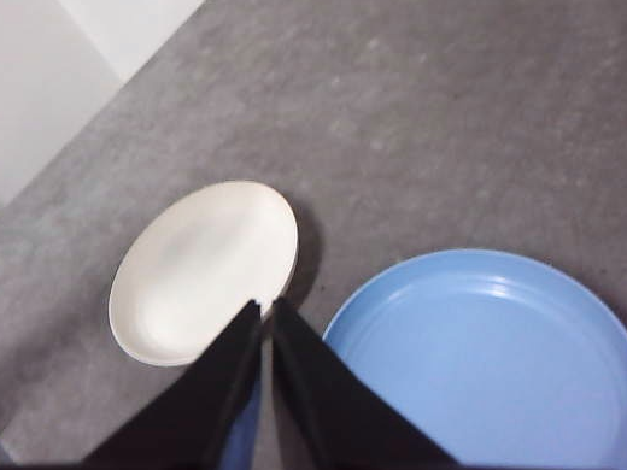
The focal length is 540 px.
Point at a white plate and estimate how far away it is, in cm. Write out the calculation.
Pixel: (218, 251)
Opposite edges: (111, 328), (291, 211)
Size in the image = √((291 - 111)² + (328 - 211)²) = 215 px
True size ≈ 19.4 cm
Distance = focal length × true size / size in the image = 540 × 19.4 / 215 = 48.7 cm
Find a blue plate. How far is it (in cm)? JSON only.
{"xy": [486, 345], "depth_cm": 36.5}
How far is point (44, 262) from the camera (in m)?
0.665
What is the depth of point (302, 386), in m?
0.084
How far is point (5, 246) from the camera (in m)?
0.729
